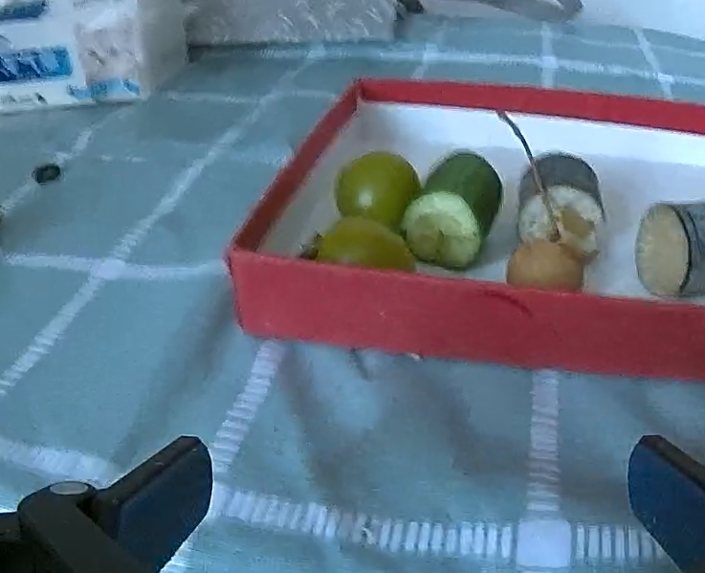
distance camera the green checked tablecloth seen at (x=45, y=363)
23.6 centimeters
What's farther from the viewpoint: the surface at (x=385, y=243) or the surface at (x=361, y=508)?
The surface at (x=385, y=243)
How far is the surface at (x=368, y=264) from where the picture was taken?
23.4 centimeters
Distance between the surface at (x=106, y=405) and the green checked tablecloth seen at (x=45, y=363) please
3.7 centimeters
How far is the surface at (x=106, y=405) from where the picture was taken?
21.7 centimeters
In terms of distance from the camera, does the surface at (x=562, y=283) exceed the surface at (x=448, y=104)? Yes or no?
No
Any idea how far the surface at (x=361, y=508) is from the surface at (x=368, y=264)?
8.4 centimeters
